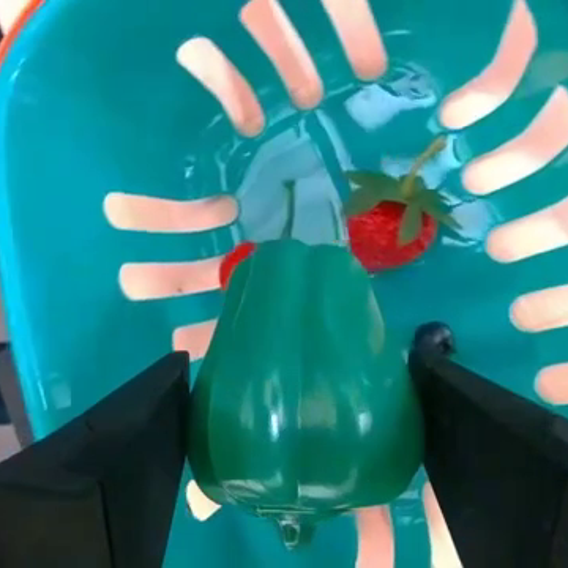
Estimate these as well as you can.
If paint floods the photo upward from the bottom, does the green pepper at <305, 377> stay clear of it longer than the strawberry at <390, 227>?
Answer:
no
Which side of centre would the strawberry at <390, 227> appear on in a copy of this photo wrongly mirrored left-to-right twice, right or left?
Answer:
right
